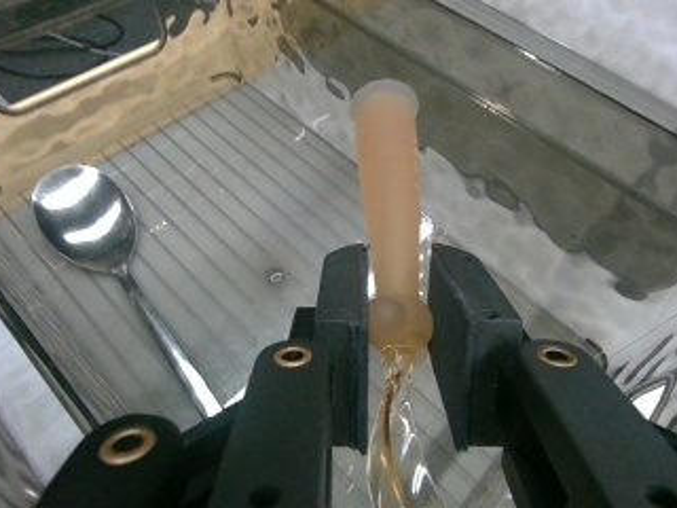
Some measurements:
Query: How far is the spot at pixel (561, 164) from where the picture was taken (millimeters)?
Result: 151 millimeters
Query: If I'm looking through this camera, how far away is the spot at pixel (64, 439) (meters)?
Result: 0.165 meters
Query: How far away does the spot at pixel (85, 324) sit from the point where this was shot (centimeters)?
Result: 18.7 centimeters
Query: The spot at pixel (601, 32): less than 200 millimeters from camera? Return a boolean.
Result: False
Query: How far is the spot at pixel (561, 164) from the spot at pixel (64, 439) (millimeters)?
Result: 197 millimeters
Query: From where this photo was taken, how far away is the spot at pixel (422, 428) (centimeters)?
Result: 17.2 centimeters
